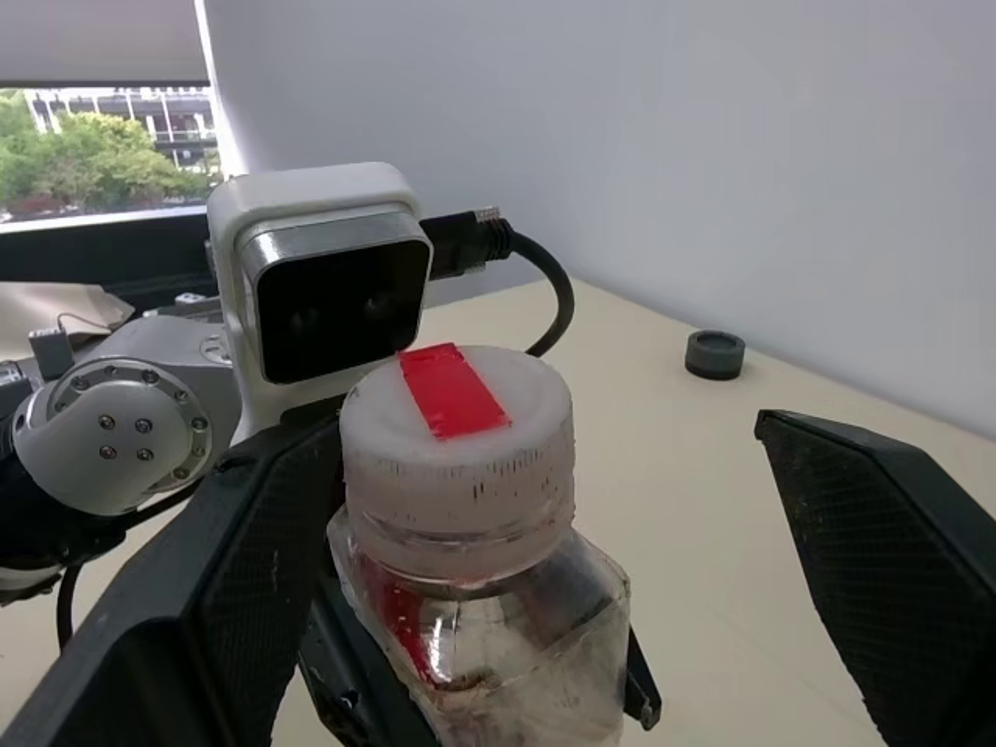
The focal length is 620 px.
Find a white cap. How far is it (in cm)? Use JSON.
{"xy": [455, 486], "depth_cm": 8.4}
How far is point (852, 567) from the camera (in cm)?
7.7
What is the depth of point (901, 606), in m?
0.069
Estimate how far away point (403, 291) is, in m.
0.140
